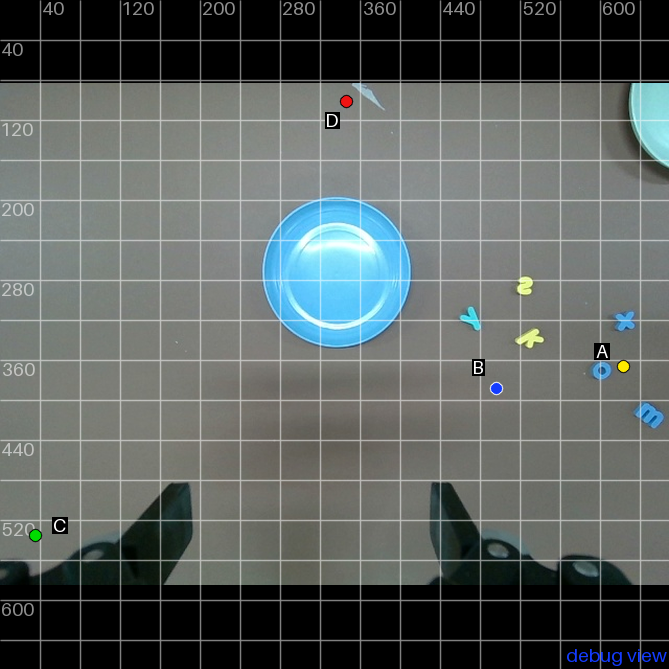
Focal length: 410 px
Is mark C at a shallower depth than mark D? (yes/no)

no

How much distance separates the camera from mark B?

It's about 0.578 m away.

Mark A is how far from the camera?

Mark A sits about 0.568 m away.

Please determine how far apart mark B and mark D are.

I get 0.445 m.

